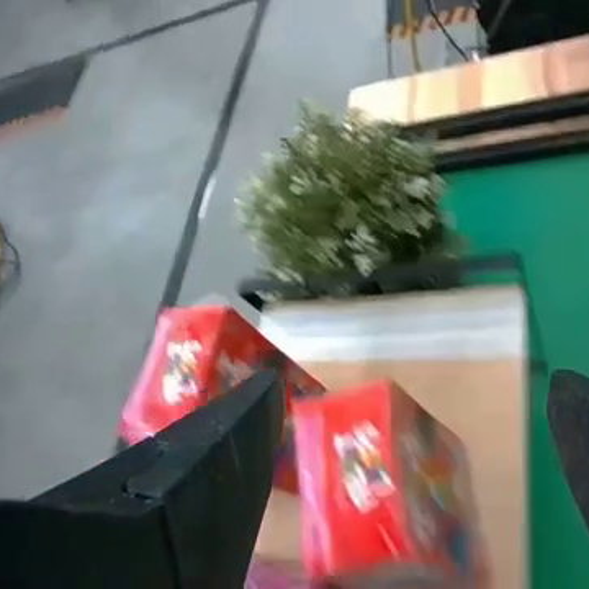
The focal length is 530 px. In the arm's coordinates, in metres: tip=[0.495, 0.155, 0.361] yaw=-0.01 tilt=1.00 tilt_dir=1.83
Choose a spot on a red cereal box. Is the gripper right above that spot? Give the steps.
Red cereal box: pixel (375, 476)
Where the gripper would land: (572, 580)
Gap right in the image ≈ -0.044 m
Gap up in the image ≈ 0.010 m
Image right, in the arm's axes = (cos(yaw), sin(yaw)) = (cos(-0.01), sin(-0.01)) = (1.000, -0.010)
Image up, in the arm's axes = (-sin(yaw), cos(yaw)) = (0.010, 1.000)
Move = gap right · image right + gap up · image up = -0.044 · (1.000, -0.010) + 0.010 · (0.010, 1.000) = (-0.044, 0.010) m
New position = tip + move = (0.495, 0.155) + (-0.044, 0.010) = (0.451, 0.165) m
Length of the move = √((-0.044)² + 0.010²) = 0.045 m
Lined up (within 0.02 m)? 0.045 ≥ 0.02, so no
